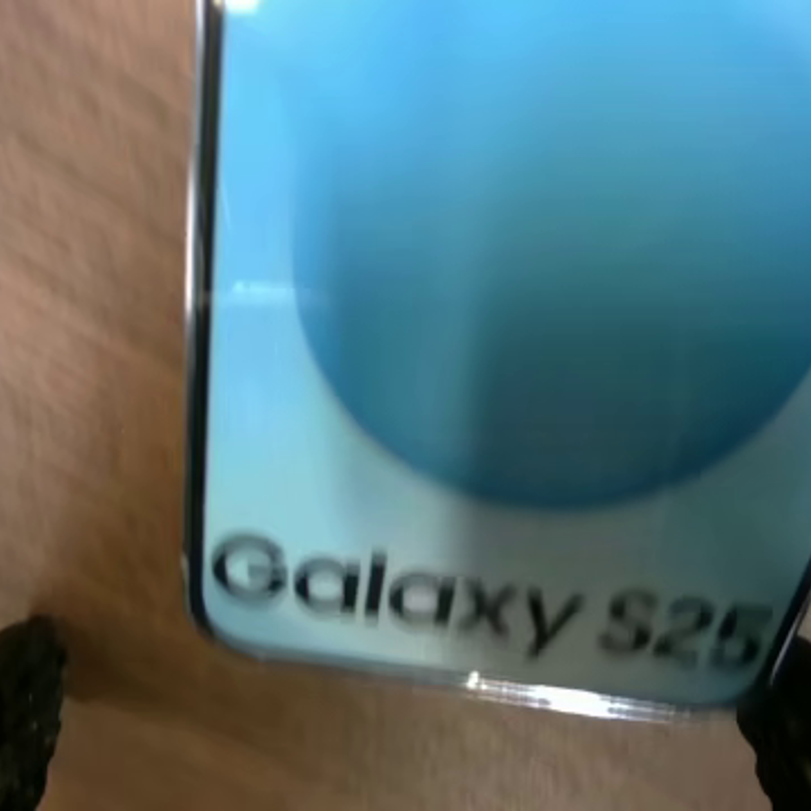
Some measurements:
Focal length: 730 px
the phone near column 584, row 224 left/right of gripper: right
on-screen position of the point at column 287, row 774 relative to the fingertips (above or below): below
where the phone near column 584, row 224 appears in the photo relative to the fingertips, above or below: above
